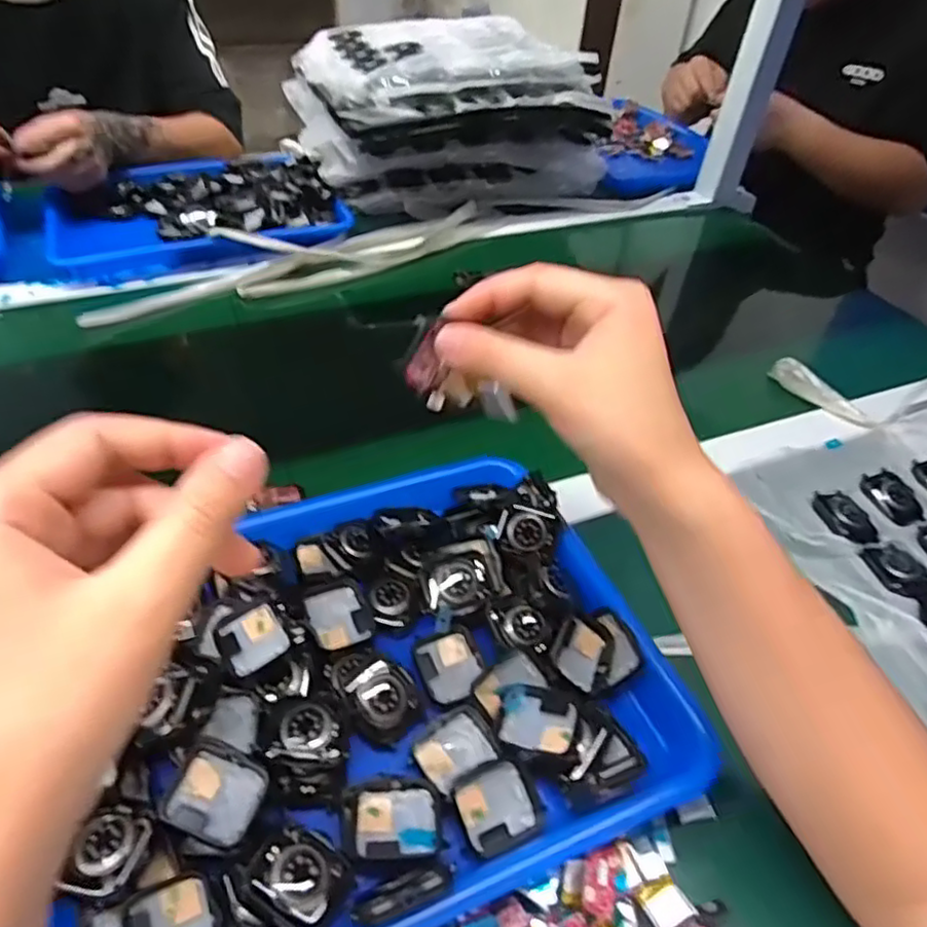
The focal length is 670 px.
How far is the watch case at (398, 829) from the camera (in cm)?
31.8
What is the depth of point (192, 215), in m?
0.769
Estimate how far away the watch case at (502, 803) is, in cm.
32.6
